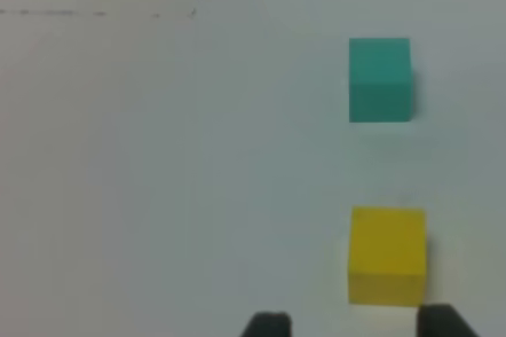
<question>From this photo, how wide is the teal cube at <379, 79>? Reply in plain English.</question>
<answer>Around 38mm, I'd say.</answer>
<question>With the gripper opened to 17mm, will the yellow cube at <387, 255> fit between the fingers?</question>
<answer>nope</answer>
